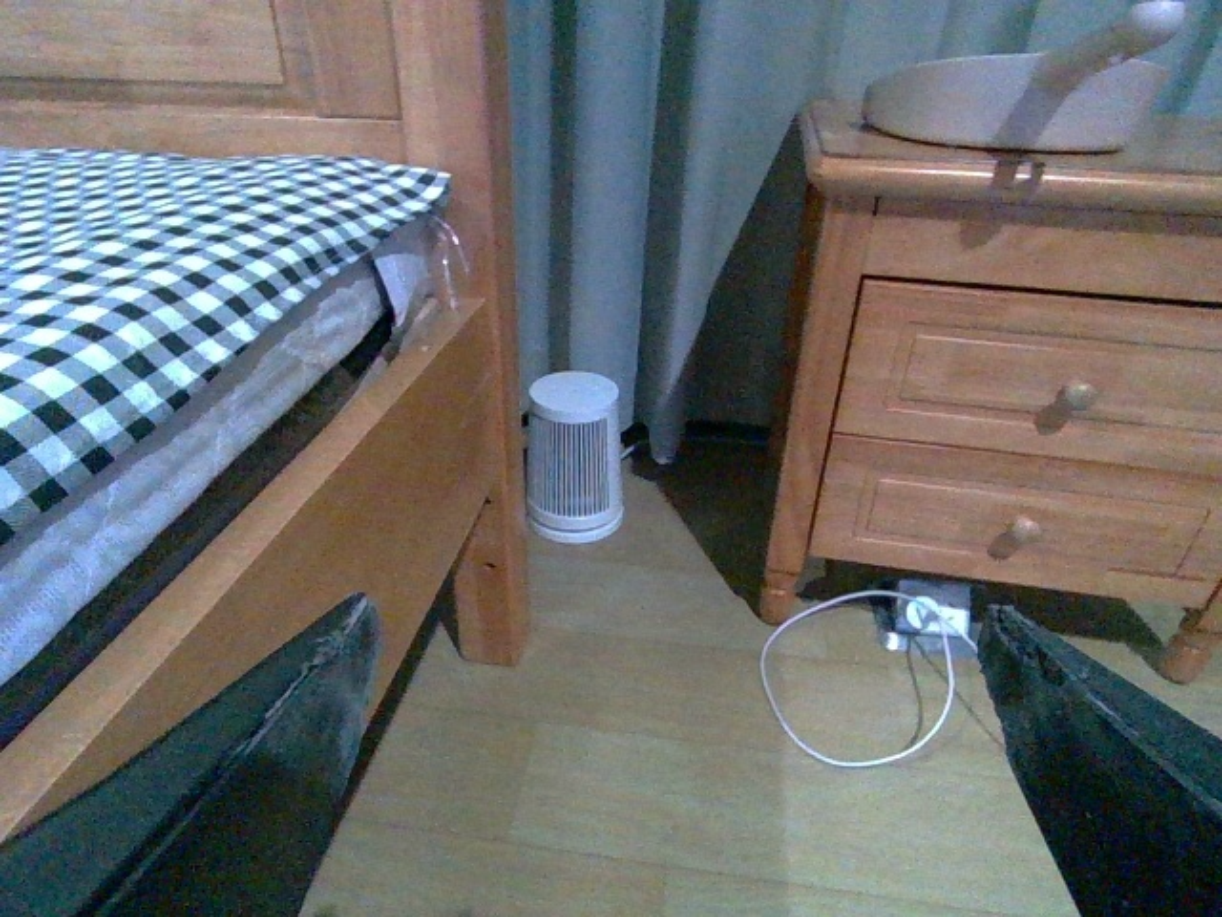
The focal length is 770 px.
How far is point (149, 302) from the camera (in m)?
0.280
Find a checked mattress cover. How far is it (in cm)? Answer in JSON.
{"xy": [151, 268], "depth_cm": 30.2}
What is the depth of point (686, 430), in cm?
119.5
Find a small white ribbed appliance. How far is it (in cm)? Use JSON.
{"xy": [575, 455], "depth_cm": 92.6}
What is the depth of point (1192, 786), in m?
0.068
